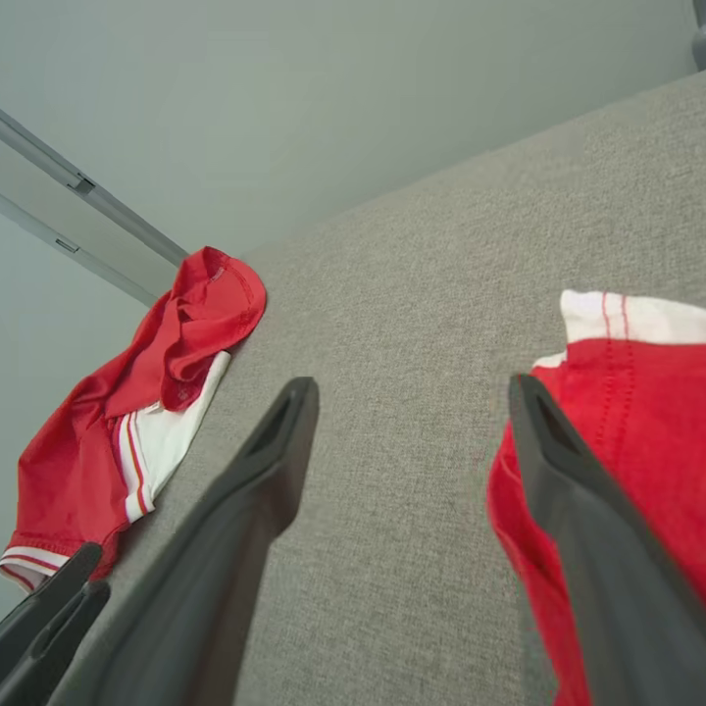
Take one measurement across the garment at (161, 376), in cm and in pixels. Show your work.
Actual size ≈ 29.4 cm
Edge pixels: (16, 581), (242, 263)
Size in the image = √((242 − 16)² + (581 − 263)²) = 390 px
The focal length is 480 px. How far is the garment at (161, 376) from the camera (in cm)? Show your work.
Depth = focal length × actual size ÷ size in the image = 480 × 29.4 ÷ 390 = 36.2 cm
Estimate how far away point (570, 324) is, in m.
0.183
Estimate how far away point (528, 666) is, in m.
0.135
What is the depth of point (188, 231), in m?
0.827
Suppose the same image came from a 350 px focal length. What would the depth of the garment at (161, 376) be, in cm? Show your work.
Depth = focal length × actual size ÷ size in the image = 350 × 29.4 ÷ 390 = 26.4 cm
